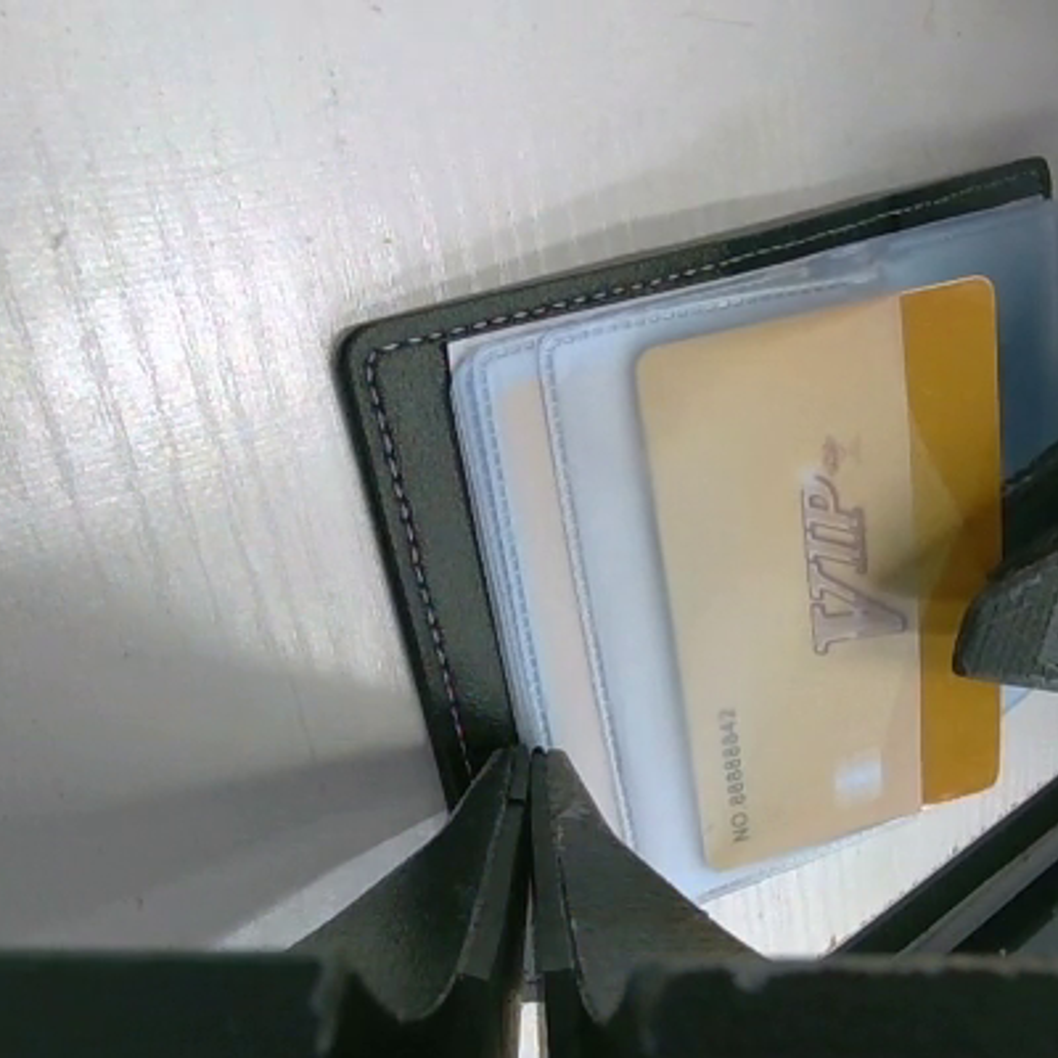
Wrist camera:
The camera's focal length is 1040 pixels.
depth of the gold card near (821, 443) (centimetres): 14.9
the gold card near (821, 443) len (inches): 3.2
